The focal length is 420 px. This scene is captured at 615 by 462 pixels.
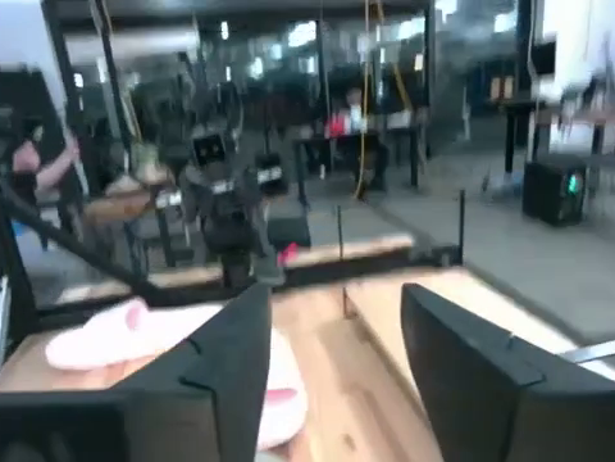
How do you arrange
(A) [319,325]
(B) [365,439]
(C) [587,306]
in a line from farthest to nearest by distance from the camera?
1. (C) [587,306]
2. (A) [319,325]
3. (B) [365,439]

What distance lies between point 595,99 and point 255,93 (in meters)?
3.118

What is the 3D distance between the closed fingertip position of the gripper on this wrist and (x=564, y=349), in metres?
0.452

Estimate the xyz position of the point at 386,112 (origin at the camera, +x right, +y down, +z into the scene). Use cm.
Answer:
(89.1, -134.0, 471.1)

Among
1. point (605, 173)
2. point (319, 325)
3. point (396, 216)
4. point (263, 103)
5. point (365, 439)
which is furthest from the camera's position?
point (263, 103)

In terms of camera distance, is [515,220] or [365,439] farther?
[515,220]

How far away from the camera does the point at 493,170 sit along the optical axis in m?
4.740

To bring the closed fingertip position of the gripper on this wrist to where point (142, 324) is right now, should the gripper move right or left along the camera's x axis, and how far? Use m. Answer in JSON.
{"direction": "left", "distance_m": 0.256}

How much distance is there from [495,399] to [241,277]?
0.695 m

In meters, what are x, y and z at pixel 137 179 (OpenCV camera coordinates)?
(-0.806, -0.247, 1.973)

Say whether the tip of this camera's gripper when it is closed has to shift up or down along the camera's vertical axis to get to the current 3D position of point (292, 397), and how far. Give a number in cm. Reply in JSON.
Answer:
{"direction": "down", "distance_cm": 16.1}

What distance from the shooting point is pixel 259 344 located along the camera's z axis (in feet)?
0.290

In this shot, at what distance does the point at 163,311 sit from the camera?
2.366 ft

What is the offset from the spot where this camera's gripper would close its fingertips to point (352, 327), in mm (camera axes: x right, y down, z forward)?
(57, 126, 513)

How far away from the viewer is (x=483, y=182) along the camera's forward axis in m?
4.575

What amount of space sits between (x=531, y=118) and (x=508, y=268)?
1.886 m

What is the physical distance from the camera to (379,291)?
63.0cm

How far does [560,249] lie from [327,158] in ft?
8.360

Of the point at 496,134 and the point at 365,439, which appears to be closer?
the point at 365,439

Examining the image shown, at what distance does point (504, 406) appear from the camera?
6.1 centimetres

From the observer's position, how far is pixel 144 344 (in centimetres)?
59.0

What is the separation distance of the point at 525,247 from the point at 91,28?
4081 mm

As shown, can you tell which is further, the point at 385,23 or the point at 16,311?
the point at 385,23

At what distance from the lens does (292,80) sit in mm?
4492

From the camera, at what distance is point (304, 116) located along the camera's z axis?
4.577 meters

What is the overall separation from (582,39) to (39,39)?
192.53 inches

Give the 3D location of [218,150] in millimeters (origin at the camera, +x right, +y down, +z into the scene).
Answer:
(-127, -114, 593)
